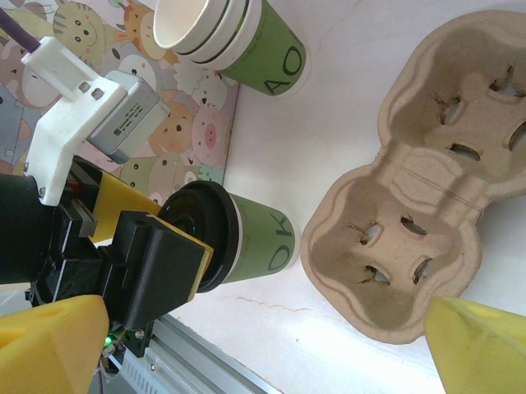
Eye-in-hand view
Q1. Is the gripper's left side, from the camera's view, the side facing the brown pulp cup carrier located at x=389, y=242?
A1. No

Q2. If the gripper swept sideways toward the brown pulp cup carrier located at x=389, y=242, which of its sides, right or left, would the gripper reach first, as seen from the camera?
A2. Left

